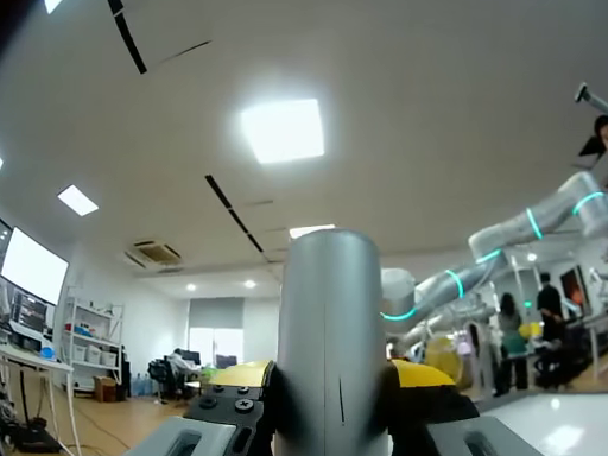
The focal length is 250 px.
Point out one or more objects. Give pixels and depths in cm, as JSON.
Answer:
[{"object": "probe", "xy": [330, 353], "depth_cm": 8.0}]

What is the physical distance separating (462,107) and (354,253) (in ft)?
7.472

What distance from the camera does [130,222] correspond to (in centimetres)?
293.4

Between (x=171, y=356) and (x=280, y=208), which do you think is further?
(x=171, y=356)

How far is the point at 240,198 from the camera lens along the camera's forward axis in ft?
9.018

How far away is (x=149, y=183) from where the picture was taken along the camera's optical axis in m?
2.370

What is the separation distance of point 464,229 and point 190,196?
3.815m

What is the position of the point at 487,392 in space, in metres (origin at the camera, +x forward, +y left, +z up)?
(1.374, -1.546, -1.393)

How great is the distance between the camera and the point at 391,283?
560 mm

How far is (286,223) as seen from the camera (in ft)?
10.602

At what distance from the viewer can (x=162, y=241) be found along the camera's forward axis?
3.427 meters

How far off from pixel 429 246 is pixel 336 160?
243.9 cm

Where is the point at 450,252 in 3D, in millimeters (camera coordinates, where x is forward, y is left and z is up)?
(3950, -2616, -393)

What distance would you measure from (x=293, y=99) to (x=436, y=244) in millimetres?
3218

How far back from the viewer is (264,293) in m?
5.329

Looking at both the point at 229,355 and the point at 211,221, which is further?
the point at 229,355

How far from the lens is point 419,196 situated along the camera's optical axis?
8.995ft

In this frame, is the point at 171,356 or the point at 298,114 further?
the point at 171,356
